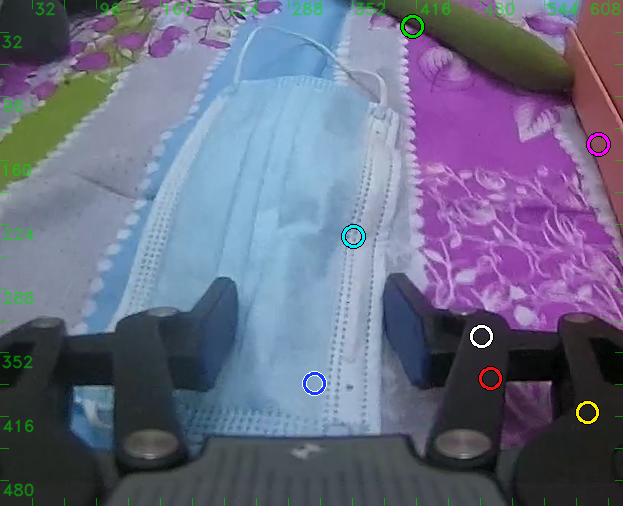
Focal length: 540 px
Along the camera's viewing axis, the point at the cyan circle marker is 19 cm out.
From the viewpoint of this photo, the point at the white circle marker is 10 cm away.
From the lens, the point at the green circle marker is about 34 cm away.
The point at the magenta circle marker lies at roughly 23 cm from the camera.
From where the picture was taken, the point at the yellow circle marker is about 7 cm away.
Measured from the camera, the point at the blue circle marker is 15 cm away.
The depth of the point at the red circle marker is 8 cm.
